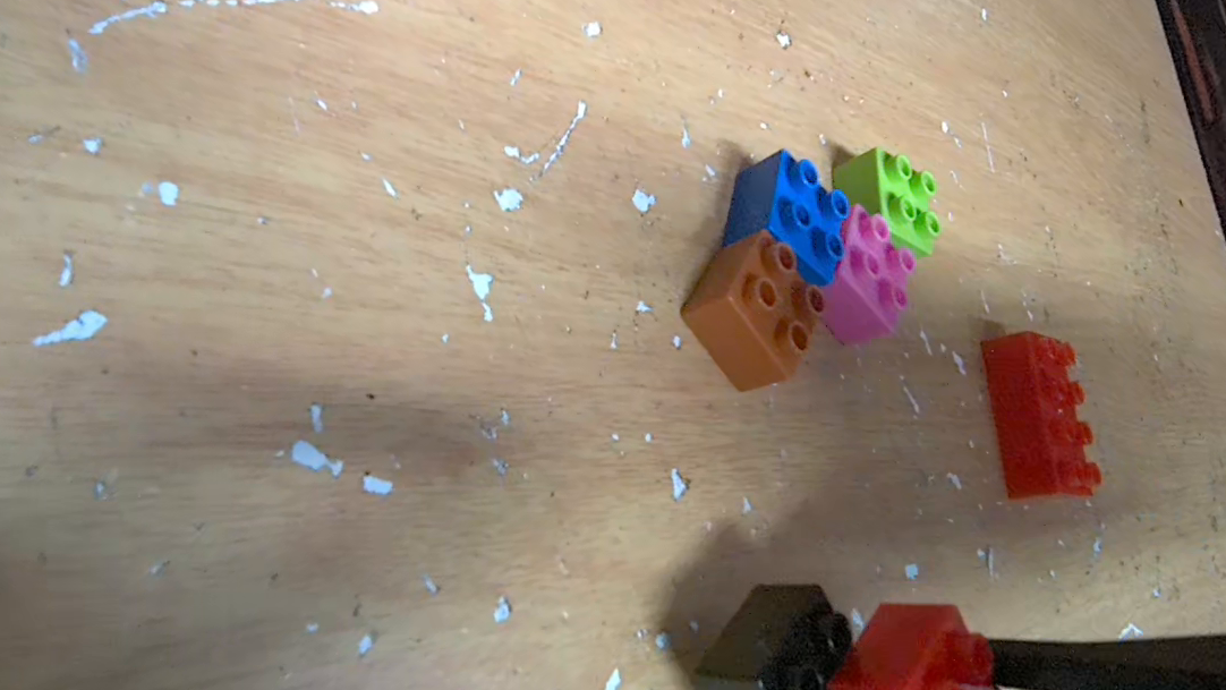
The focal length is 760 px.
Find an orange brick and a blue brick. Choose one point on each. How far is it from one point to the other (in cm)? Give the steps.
Orange brick: at (749, 313), depth ≈ 21.8 cm
Blue brick: at (780, 199), depth ≈ 23.8 cm
Gap across the image ≈ 3.7 cm
Depth gap = 23.8 - 21.8 = 2.0 cm
Distance = sqrt(gap across the image^2 + depth gap^2) = sqrt(3.7^2 + 2.0^2) = 4.2 cm
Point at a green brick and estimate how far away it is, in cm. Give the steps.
Pixel: (878, 176)
Edges: (854, 156), (939, 233)
Span in pixels = sqrt((939 - 854)^2 + (233 - 156)^2) = 115 px
Actual span ≈ 4.0 cm
Depth = focal length * actual span / span in pixels = 760 * 4.0 / 115 = 26.4 cm
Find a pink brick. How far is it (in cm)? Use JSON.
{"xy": [870, 298], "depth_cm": 25.4}
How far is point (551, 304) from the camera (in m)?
0.20
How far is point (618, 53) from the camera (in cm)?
24.0
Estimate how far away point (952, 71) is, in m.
0.38
